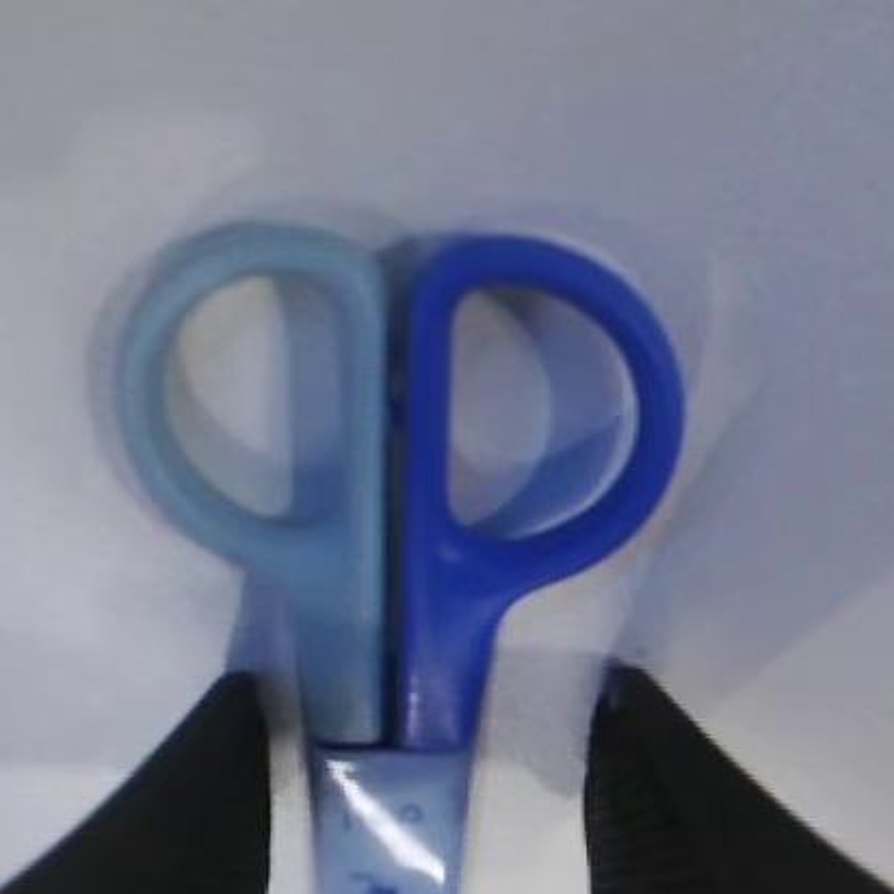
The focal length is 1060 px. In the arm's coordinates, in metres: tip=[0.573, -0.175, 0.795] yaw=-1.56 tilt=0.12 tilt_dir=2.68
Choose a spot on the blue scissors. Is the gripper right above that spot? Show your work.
Blue scissors: at (397, 544)
Going straight down, the gripper lands at: (422, 701)
Error right in the picture ≈ -0.003 m
Error up in the picture ≈ 0.024 m
Picture right, in the arm's axes = (cos(yaw), sin(yaw)) = (cos(-1.56), sin(-1.56)) = (0.011, -1.000)
Picture up, in the arm's axes = (-sin(yaw), cos(yaw)) = (1.000, 0.011)
Move = error right × picture right + error up × picture up = -0.003 × (0.011, -1.000) + 0.024 × (1.000, 0.011) = (0.024, 0.003) m
New position = tip + move = (0.573, -0.175) + (0.024, 0.003) = (0.597, -0.172) m
Length of the move = √(0.024² + 0.003²) = 0.024 m
Lined up (within 0.02 m)? 0.024 ≥ 0.02, so no
